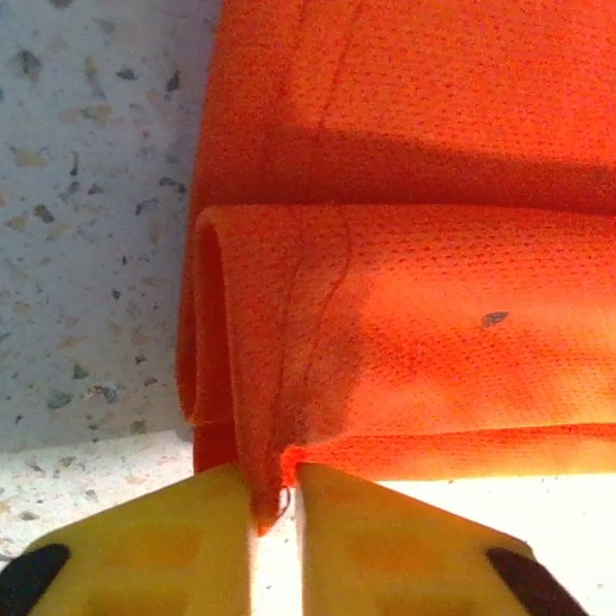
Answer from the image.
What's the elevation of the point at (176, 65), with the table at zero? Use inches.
approximately 0.0 inches
